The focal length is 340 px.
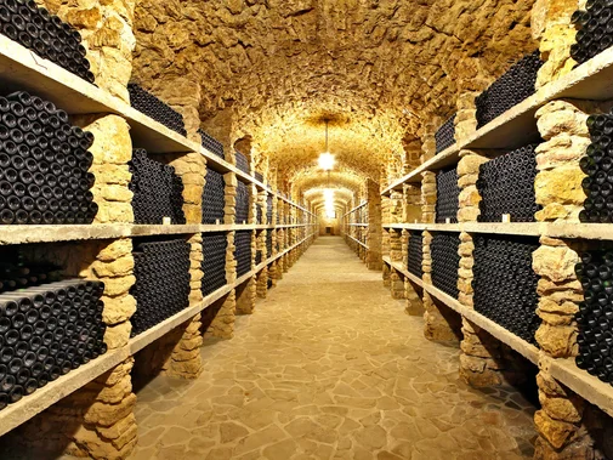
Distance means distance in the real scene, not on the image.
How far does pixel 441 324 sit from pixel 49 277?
6.05 meters

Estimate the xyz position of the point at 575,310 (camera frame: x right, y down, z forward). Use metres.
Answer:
(2.30, 0.68, 2.79)

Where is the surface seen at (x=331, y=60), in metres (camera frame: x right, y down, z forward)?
(0.49, -3.18, 6.40)

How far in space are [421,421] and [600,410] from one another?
169cm

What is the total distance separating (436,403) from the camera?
4.18 metres

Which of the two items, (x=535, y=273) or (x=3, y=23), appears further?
(x=535, y=273)

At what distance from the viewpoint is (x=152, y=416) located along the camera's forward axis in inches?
161

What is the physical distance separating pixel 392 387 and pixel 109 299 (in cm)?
362

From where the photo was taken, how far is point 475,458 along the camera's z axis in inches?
125

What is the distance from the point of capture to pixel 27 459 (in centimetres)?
336

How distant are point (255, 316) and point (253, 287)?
0.74 m

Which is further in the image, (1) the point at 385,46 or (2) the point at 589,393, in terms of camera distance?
(1) the point at 385,46

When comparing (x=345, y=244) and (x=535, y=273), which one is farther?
(x=345, y=244)

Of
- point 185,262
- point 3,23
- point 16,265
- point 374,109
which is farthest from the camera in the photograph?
point 374,109

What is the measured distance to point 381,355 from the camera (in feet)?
19.0

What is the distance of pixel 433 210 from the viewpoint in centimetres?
692

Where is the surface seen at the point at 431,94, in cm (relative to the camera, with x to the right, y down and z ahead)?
(236, -255, 630)

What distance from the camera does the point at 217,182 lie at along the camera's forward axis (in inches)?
264

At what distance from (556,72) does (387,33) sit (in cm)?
320

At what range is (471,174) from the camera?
15.8 feet

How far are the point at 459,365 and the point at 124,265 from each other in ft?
15.9

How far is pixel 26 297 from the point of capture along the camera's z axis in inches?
99.4

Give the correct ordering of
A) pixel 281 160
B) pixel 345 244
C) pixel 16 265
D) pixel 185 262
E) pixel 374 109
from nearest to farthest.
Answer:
1. pixel 16 265
2. pixel 185 262
3. pixel 374 109
4. pixel 281 160
5. pixel 345 244
